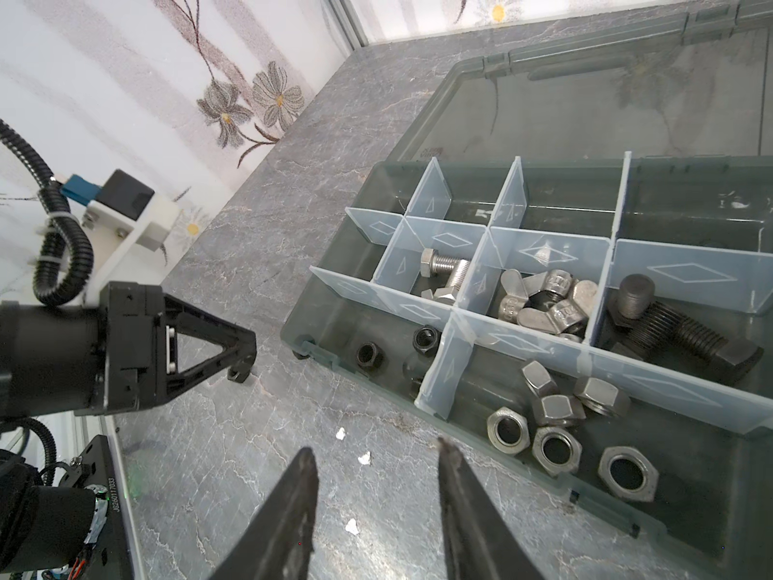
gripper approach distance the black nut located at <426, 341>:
156 millimetres
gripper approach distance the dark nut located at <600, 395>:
70 millimetres
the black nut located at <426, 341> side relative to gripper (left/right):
right
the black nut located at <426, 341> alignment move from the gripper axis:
44 millimetres right, 76 millimetres down
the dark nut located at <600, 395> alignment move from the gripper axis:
124 millimetres right, 46 millimetres down
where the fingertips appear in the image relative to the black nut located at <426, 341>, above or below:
below
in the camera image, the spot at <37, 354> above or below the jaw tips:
above
